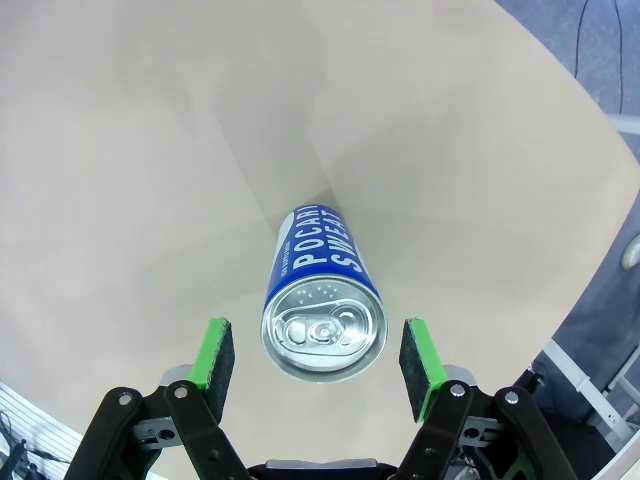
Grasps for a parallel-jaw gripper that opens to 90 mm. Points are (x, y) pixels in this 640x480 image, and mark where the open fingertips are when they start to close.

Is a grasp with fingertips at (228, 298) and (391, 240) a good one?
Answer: Yes

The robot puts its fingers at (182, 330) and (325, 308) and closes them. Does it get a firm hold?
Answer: No

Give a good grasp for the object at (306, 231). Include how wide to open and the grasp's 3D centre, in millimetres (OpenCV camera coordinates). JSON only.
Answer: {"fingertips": [[243, 311], [396, 290]], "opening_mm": 76, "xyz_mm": [0, 26, 173]}

